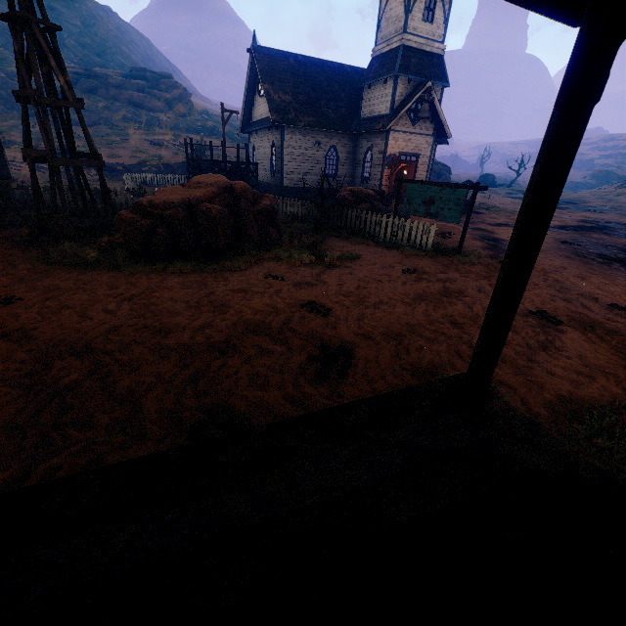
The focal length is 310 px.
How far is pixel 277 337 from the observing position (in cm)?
505

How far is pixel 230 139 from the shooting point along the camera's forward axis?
166ft

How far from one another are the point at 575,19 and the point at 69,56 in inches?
3087

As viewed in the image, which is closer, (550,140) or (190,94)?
(550,140)

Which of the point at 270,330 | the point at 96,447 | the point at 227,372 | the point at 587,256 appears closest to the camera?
the point at 96,447

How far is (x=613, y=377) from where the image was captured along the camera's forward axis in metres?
4.64

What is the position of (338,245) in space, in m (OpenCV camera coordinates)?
(0.94, -2.47, 11.36)

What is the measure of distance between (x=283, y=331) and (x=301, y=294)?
1680mm

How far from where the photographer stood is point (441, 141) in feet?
87.7

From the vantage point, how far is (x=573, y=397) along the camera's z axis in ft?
13.5

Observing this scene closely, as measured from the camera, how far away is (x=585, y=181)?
6494cm

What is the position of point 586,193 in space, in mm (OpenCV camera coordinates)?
(41870, -18351, 47938)

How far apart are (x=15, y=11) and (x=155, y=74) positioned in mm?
57238

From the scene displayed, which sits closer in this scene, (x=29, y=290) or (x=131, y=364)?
(x=131, y=364)

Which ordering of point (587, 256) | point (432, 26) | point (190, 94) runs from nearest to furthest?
point (587, 256) < point (432, 26) < point (190, 94)

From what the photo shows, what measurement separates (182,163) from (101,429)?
34.2m

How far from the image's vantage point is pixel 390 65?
64.9ft

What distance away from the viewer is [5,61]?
1689 inches

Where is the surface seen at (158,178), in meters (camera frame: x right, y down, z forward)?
(-13.51, -11.80, 27.45)

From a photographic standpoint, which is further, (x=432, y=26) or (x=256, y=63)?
(x=256, y=63)

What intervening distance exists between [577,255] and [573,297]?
20.6ft

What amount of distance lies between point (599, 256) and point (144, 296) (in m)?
16.0

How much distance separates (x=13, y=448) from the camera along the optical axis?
9.55 feet
